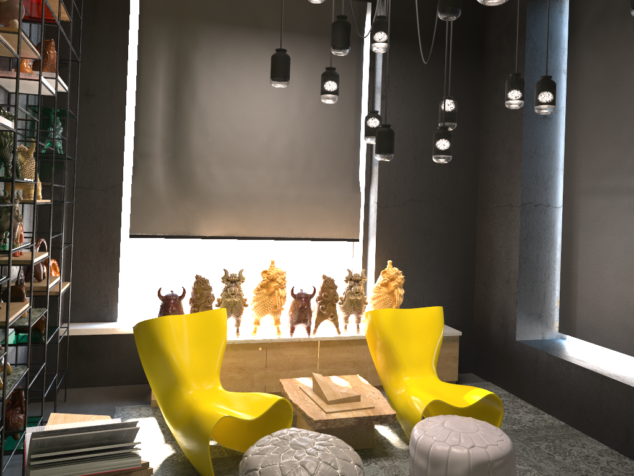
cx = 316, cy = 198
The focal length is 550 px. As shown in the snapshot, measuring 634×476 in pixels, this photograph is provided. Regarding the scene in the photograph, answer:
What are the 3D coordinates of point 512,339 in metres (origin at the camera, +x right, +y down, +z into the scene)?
(1.78, 1.28, 4.97)

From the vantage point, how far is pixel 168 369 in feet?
11.6

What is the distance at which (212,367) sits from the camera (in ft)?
12.3

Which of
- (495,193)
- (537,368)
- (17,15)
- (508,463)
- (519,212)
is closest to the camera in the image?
(17,15)

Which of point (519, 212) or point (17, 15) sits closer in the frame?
point (17, 15)

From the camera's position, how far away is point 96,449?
2093mm

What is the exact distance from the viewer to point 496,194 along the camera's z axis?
529 centimetres

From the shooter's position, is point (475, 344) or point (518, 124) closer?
point (518, 124)

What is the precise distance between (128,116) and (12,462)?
9.68ft

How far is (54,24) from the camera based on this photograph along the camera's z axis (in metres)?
3.46

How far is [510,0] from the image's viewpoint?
520 centimetres

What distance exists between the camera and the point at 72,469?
6.65 ft

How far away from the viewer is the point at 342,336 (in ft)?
15.5

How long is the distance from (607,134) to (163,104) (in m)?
3.83

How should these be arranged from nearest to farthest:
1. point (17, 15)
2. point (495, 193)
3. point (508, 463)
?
point (17, 15) < point (508, 463) < point (495, 193)

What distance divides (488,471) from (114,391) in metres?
3.18

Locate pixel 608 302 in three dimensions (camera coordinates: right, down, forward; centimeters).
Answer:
(239, 85, 448)

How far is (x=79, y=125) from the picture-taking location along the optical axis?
4.72 metres

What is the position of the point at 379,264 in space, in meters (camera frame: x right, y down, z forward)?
(0.61, 0.64, 5.29)

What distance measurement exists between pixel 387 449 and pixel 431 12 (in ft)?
13.1

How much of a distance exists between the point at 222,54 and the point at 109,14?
102 centimetres

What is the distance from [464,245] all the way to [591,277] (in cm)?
124

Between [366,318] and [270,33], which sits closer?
[366,318]
